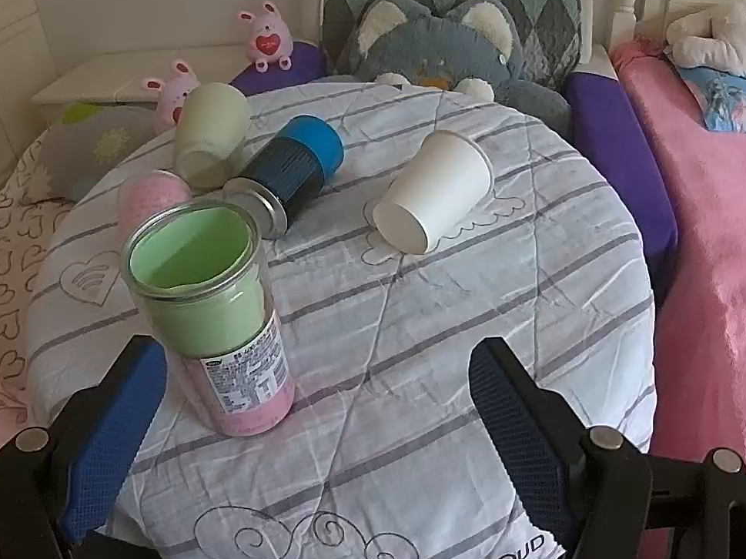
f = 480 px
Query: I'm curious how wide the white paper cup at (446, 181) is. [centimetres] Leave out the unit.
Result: 6.0
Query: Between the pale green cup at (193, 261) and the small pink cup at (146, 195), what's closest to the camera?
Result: pale green cup
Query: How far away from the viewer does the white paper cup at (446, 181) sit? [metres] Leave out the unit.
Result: 0.352
